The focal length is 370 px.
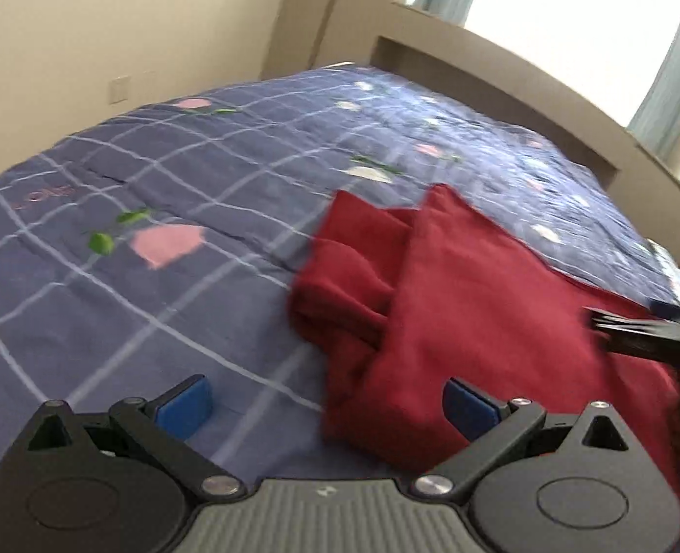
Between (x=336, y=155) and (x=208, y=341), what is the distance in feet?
0.94

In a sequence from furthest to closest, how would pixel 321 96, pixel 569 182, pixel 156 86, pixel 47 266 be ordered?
pixel 156 86
pixel 569 182
pixel 321 96
pixel 47 266

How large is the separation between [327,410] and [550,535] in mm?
127

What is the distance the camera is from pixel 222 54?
1331 mm

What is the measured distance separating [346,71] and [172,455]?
1.00 metres

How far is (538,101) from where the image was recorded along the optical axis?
1363 millimetres

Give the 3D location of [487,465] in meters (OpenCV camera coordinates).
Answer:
(0.032, 0.039, 0.065)

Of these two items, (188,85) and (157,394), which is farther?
(188,85)

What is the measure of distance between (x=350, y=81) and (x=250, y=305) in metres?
0.74

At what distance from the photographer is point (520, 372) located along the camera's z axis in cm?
19.6

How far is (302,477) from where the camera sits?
0.13 meters

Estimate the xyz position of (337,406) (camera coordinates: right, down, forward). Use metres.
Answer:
(-0.001, 0.059, 0.158)

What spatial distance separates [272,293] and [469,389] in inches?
4.93

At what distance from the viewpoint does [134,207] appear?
0.22 meters

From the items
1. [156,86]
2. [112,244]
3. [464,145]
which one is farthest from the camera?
[156,86]

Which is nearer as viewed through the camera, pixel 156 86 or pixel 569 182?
pixel 569 182

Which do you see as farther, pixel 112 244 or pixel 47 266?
pixel 112 244

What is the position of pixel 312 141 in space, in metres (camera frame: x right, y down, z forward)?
(-0.031, -0.156, 0.399)

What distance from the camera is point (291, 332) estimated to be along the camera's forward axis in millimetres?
190

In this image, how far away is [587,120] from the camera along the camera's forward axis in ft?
4.28

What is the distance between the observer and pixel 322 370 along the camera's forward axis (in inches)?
7.04

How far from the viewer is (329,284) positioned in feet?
0.61

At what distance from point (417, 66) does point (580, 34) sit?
3.450ft
